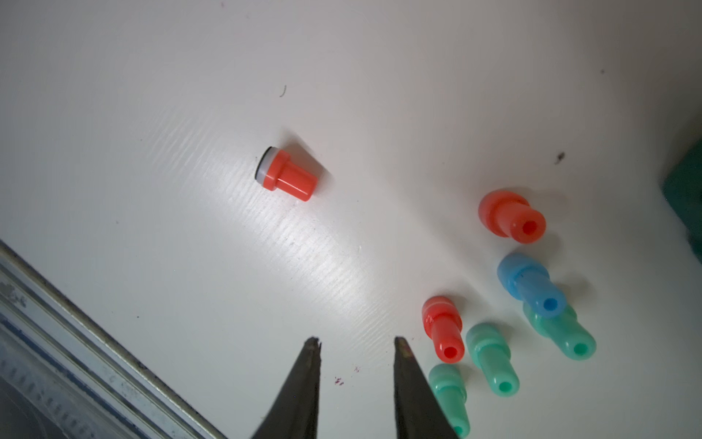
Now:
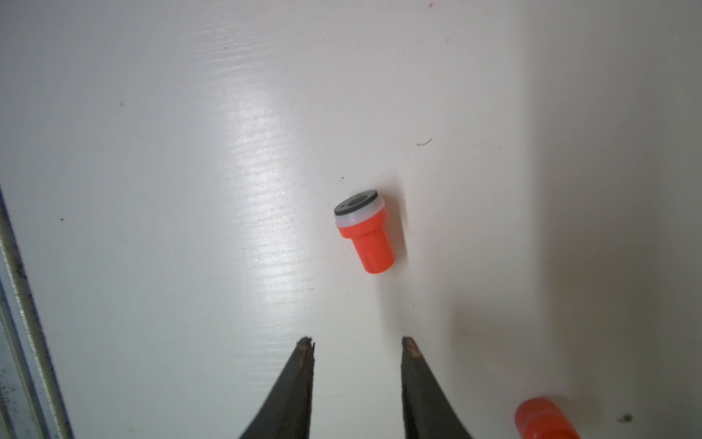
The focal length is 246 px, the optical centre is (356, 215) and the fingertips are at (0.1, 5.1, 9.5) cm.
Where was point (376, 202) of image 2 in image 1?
[271, 151]
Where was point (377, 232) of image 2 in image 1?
[286, 169]
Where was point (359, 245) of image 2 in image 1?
[283, 186]
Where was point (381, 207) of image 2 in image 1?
[277, 153]
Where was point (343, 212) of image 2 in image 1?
[256, 171]
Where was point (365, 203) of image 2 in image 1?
[263, 156]
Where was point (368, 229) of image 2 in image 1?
[277, 171]
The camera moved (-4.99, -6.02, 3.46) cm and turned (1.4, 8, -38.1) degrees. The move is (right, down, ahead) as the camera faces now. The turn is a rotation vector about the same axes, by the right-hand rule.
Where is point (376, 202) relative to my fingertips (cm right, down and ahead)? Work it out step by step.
In image 1: (271, 151)
Lens distortion: small
Without the rotation = (271, 151) rotated by (-1.4, -8, 38.1) degrees = (293, 103)
Shift in y = 103 - 202 = -99 px
Pixels from centre = 103 - 215 = -112 px
Depth = (focal length * move down - pixels from centre * move ahead) / shift = (246 * (-6.02) - (-112) * 3.46) / (-99) = (-1480.92 - (-387.52)) / (-99) = -1093.4 / (-99) = 11.0 cm
Right of the camera = (x - centre x) * depth / focal length = (376 - 356) * 11.0 / 246 = 0.9 cm
Down from the camera = (y - centre y) * depth / focal length = (202 - 215) * 11.0 / 246 = -0.6 cm
From the fingertips = (right, down, depth) - fingertips = (0.9, -0.6, 11.0) - (0.1, 5.1, 9.5) = (0.8, -5.7, 1.5) cm
Between the fingers? no
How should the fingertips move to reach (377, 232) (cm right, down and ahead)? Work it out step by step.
In image 1: (286, 169)
Lens distortion: small
Without the rotation = (286, 169) rotated by (-1.4, -8, 38.1) degrees = (294, 127)
Shift in y = 127 - 232 = -105 px
Pixels from centre = 127 - 215 = -88 px
Depth = (focal length * move down - pixels from centre * move ahead) / shift = (246 * (-6.02) - (-88) * 3.46) / (-105) = (-1480.92 - (-304.48)) / (-105) = -1176.44 / (-105) = 11.2 cm
Right of the camera = (x - centre x) * depth / focal length = (377 - 356) * 11.2 / 246 = 1.0 cm
Down from the camera = (y - centre y) * depth / focal length = (232 - 215) * 11.2 / 246 = 0.8 cm
From the fingertips = (right, down, depth) - fingertips = (1.0, 0.8, 11.2) - (0.1, 5.1, 9.5) = (0.9, -4.3, 1.7) cm
Between the fingers? no
